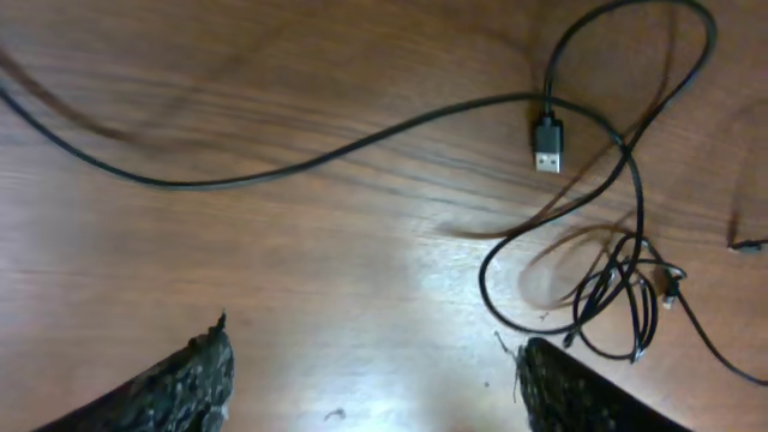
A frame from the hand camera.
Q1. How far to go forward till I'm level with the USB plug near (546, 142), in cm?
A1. 12.9 centimetres along the approach axis.

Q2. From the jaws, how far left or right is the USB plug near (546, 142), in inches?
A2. About 3.3 inches right, I think.

